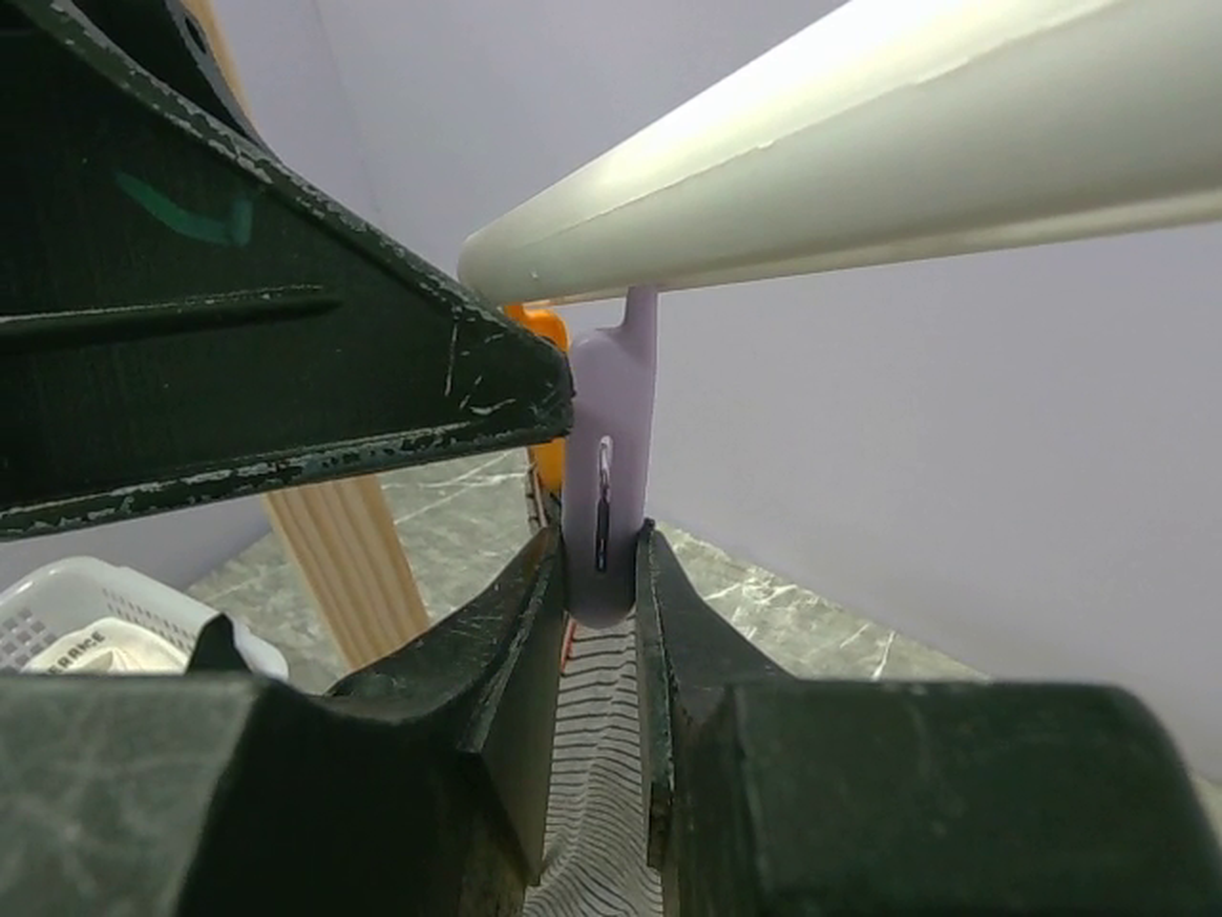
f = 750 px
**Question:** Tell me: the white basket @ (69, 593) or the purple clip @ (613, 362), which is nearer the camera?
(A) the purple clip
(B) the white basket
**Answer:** A

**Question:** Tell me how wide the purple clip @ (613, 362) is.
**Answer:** 1.4 cm.

